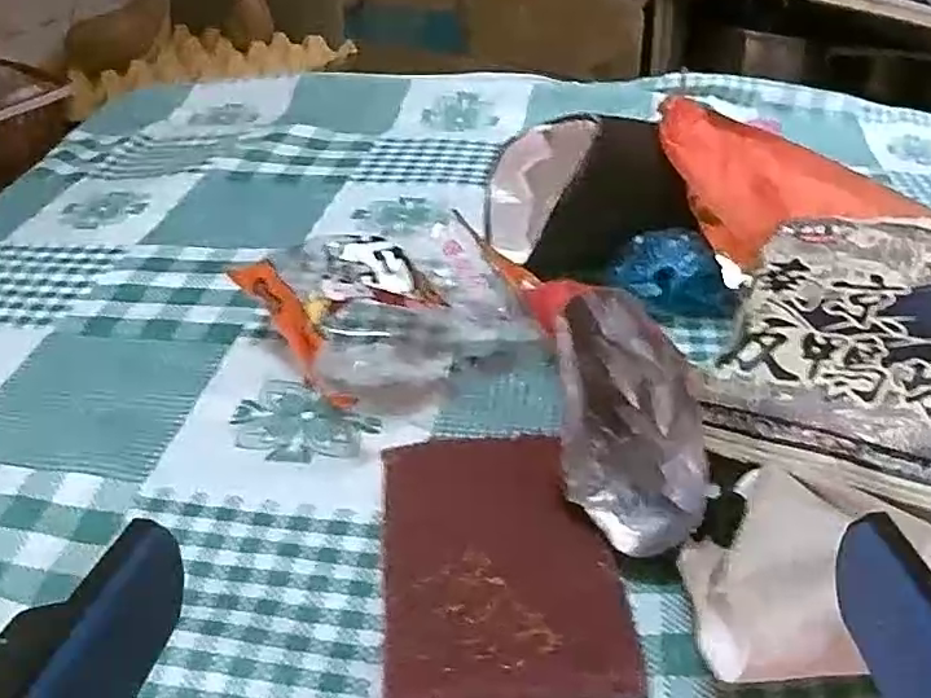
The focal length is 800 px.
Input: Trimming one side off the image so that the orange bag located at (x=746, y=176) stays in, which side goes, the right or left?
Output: left
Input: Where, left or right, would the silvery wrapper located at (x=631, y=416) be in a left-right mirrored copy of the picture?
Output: left
